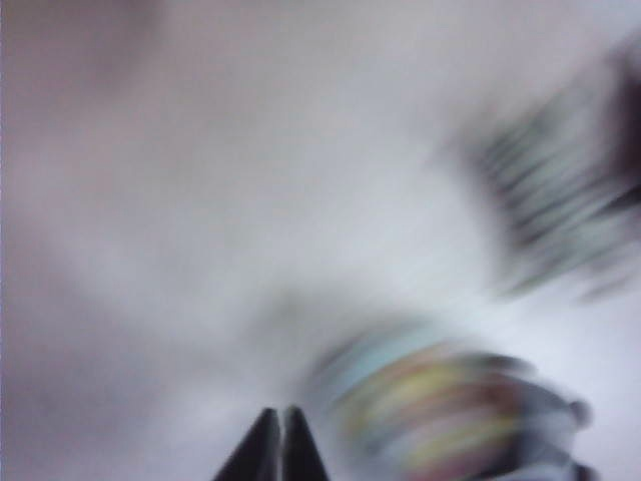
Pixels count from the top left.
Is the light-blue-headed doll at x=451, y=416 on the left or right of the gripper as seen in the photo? right
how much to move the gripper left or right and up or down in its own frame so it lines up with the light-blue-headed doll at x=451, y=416 right 1.6 in, then down 0.8 in
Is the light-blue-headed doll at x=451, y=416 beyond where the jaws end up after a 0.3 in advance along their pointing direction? yes
